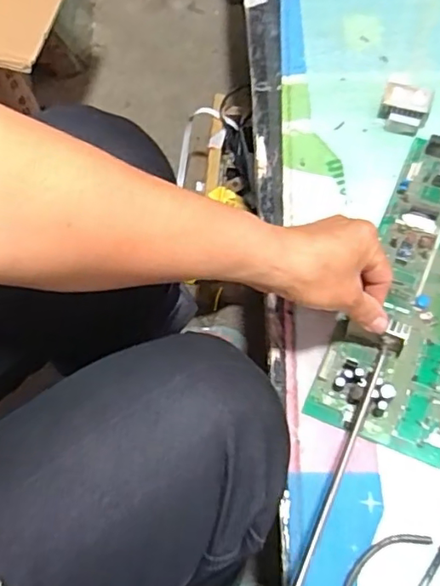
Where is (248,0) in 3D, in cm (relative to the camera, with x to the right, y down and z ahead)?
(3.5, -34.1, 66.6)

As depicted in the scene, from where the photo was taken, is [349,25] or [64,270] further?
[349,25]

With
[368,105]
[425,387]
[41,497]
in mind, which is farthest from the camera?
[368,105]

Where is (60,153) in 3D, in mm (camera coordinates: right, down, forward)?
(-82, -72, 299)

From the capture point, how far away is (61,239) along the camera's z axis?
0.301 m

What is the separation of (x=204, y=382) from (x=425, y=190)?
1.020 feet

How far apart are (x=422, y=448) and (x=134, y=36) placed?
3.053 feet

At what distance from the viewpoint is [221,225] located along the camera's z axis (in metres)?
0.337

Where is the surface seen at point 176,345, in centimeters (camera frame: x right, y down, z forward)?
(-2.7, 3.4, 35.5)

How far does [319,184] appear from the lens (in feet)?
1.763

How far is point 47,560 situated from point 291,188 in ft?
1.276

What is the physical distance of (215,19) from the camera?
107.1 cm

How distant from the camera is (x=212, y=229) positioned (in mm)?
334

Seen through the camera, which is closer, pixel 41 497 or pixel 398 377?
pixel 41 497

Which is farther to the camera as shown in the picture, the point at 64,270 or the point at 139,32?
the point at 139,32

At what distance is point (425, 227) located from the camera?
1.616 feet

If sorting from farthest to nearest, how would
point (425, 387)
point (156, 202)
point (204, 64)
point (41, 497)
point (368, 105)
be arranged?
point (204, 64)
point (368, 105)
point (425, 387)
point (156, 202)
point (41, 497)

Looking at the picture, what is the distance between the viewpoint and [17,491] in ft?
0.975

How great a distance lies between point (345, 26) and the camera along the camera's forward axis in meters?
0.619

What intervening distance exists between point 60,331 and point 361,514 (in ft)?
0.853

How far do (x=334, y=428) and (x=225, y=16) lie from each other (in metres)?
0.900

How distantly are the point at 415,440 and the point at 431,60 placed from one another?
407 millimetres

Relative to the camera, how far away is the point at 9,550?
0.282 metres
